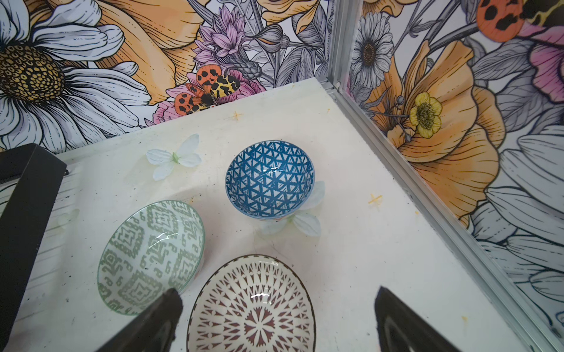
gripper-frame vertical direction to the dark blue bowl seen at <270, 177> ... down
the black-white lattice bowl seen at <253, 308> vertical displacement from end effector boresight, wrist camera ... down: 0.127 metres
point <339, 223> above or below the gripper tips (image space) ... above
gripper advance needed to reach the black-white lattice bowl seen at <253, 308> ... 0.077 metres
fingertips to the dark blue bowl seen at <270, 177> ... 0.222 metres
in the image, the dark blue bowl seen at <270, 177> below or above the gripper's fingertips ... above
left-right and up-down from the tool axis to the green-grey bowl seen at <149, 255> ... left: 0.174 metres / down: 0.113 metres
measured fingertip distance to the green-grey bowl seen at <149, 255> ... 0.248 metres
